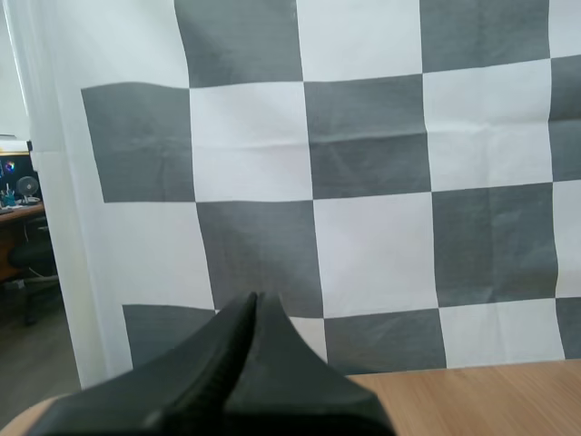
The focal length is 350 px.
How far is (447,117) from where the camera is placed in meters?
0.46

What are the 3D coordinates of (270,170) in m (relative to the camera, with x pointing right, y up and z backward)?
(-0.036, 0.063, -0.475)

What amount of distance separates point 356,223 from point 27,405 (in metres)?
1.90

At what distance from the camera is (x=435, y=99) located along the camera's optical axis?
1.509 feet

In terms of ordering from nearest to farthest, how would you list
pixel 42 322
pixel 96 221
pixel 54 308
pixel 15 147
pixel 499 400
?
1. pixel 499 400
2. pixel 96 221
3. pixel 42 322
4. pixel 54 308
5. pixel 15 147

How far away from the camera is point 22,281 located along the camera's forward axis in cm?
293.4

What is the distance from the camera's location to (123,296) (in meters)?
0.53

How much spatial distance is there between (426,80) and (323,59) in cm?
13.7

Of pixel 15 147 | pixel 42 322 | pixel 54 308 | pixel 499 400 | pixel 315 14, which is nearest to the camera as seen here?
pixel 499 400

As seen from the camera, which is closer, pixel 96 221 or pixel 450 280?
pixel 450 280

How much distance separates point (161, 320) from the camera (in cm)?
52.0

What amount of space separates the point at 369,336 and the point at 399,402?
0.09m

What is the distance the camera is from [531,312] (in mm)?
468

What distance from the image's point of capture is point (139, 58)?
471 millimetres

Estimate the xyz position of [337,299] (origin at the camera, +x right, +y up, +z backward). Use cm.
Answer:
(5.4, -11.0, -47.5)

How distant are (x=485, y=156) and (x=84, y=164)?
21.85 inches

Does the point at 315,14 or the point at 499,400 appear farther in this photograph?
the point at 315,14

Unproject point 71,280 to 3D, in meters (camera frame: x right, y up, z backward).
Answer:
(-0.335, -0.094, -0.520)

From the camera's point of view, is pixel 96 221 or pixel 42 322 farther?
pixel 42 322

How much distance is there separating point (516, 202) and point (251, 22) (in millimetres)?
424

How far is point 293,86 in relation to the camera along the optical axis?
0.47 m

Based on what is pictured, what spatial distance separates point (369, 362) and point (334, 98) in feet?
1.16

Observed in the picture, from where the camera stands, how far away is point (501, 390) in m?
0.41
